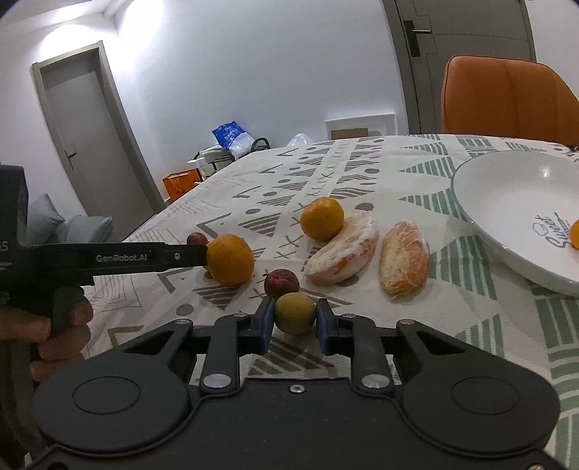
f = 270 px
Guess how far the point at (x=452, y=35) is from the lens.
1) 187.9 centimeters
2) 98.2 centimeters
2) 98.2 centimeters
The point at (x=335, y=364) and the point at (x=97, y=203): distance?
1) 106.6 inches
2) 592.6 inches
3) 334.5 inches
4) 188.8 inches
1) 106.6 inches
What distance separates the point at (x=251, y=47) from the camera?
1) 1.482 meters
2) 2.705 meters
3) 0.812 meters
1) 1.482 meters
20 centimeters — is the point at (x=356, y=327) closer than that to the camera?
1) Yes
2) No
1) Yes
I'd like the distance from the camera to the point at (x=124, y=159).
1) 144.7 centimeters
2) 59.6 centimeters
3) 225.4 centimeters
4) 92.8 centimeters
3) 225.4 centimeters
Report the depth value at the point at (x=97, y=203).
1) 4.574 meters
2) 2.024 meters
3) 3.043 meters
2) 2.024 meters
